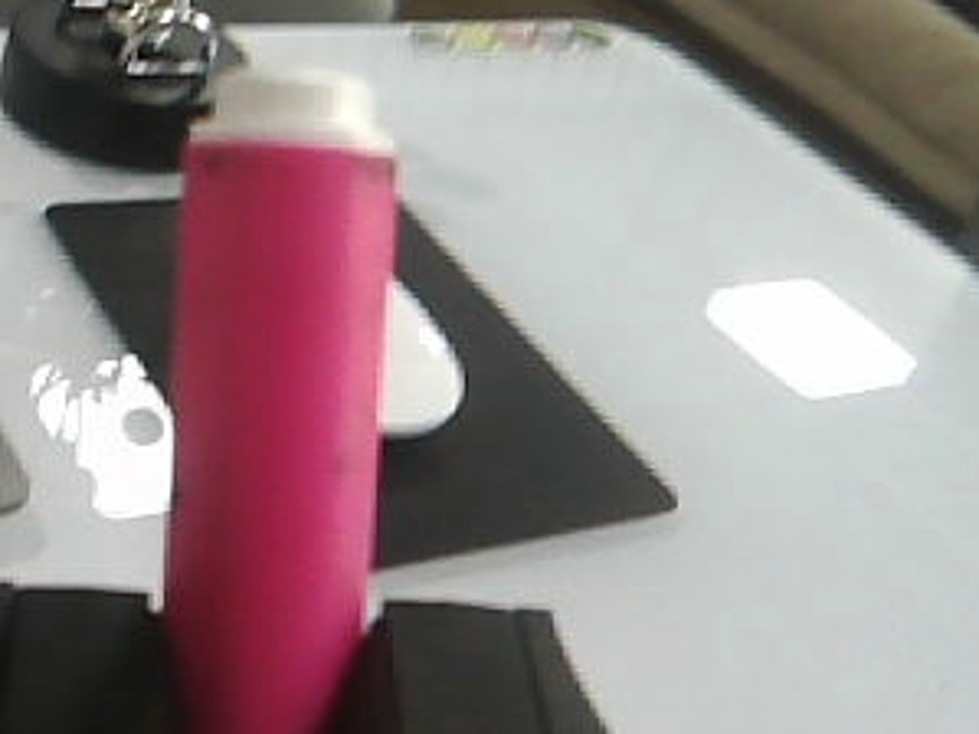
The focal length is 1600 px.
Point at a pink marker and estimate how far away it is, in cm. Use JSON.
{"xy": [286, 168], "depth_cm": 10.0}
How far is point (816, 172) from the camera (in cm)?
82.6
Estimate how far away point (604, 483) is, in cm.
55.1
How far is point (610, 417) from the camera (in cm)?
59.1
